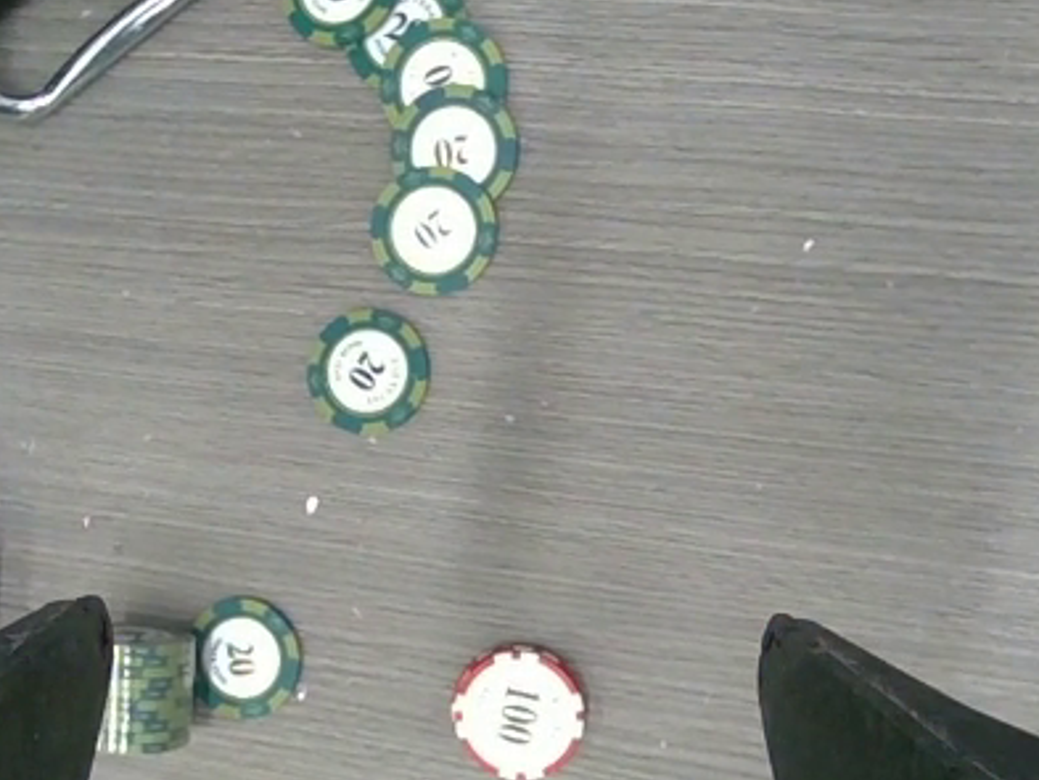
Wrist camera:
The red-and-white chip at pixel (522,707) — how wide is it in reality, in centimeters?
4.1cm.
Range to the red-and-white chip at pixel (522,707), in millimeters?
353mm.
